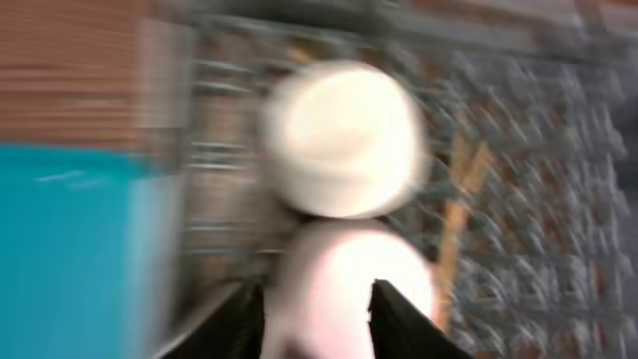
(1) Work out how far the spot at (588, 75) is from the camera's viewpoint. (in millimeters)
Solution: 365 mm.
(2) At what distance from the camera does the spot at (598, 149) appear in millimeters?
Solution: 366 mm.
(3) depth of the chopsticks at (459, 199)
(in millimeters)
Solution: 325 mm.
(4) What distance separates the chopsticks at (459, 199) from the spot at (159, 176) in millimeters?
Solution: 285 mm.
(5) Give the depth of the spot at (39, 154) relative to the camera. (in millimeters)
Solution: 260 mm.
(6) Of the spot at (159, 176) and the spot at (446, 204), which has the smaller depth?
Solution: The spot at (159, 176).
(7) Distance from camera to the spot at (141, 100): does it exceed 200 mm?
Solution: Yes.
